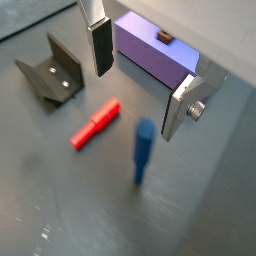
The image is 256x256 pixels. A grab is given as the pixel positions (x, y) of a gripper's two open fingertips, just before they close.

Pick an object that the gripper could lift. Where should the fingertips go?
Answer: [[125, 143], [160, 152]]

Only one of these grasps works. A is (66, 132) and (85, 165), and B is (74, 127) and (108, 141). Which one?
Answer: B

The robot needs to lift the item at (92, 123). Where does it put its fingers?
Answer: [[87, 114], [109, 141]]

